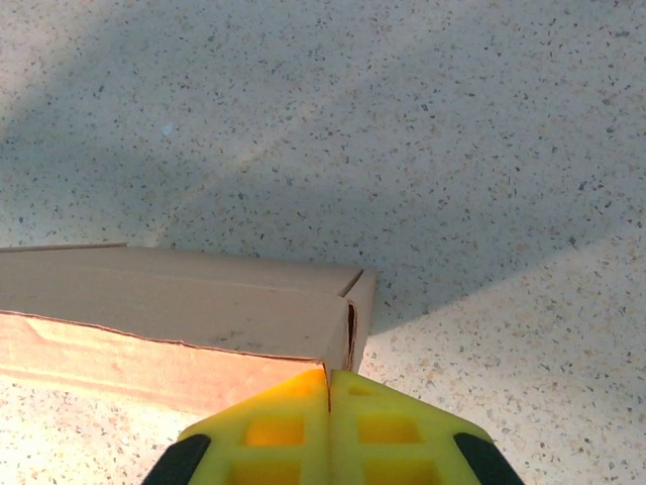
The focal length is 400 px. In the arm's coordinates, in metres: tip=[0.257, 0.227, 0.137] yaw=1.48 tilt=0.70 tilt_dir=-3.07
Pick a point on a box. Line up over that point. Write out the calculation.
Box: at (183, 304)
Where the gripper would land: (361, 363)
Offset right in the picture ≈ -0.057 m
Offset up in the picture ≈ 0.025 m
Picture right, in the arm's axes = (cos(yaw), sin(yaw)) = (cos(1.48), sin(1.48)) = (0.091, 0.996)
Picture up, in the arm's axes = (-sin(yaw), cos(yaw)) = (-0.996, 0.091)
Move = offset right * picture right + offset up * picture up = -0.057 * (0.091, 0.996) + 0.025 * (-0.996, 0.091) = (-0.030, -0.054) m
Target = tip + move = (0.257, 0.227) + (-0.030, -0.054) = (0.227, 0.173) m
Length of the move = sqrt((-0.030)^2 + (-0.054)^2) = 0.062 m
Already lined up (within 0.02 m)? 0.062 >= 0.02, so no
